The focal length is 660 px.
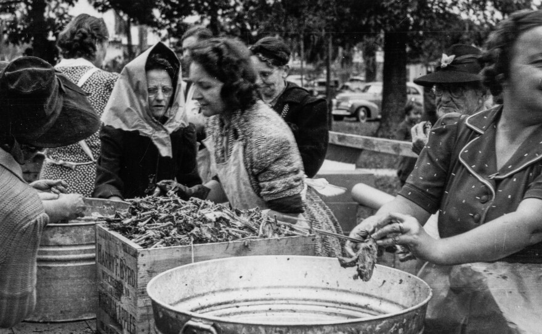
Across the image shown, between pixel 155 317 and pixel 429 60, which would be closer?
pixel 155 317

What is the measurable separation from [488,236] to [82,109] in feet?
4.63

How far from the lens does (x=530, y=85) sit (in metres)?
1.90

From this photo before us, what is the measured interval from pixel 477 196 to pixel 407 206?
0.79ft

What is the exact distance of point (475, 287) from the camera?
1.98m

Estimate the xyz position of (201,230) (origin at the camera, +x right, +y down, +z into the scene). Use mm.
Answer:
(-249, 229, 2369)

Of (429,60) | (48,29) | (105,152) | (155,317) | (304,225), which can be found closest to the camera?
(155,317)

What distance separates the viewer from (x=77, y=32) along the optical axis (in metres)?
4.42

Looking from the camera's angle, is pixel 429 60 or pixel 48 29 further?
pixel 429 60

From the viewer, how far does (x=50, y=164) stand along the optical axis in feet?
13.8

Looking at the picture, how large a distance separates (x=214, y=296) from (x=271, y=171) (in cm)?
105

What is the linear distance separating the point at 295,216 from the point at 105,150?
58.4 inches

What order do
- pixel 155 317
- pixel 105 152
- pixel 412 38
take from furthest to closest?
pixel 412 38
pixel 105 152
pixel 155 317

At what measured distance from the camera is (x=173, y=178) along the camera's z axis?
4.05 metres

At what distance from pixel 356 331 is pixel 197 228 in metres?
1.05

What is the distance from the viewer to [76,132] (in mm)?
2303

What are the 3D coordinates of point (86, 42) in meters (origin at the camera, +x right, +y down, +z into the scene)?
(-1.24, -0.84, 4.42)

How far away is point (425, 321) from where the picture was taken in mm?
2061

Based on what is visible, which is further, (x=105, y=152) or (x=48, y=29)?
(x=48, y=29)

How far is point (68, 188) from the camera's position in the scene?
418 cm

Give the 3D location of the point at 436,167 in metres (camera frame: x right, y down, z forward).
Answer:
(0.53, 0.00, 2.11)

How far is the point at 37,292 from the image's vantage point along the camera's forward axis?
2.80 m

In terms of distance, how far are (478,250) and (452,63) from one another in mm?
2502
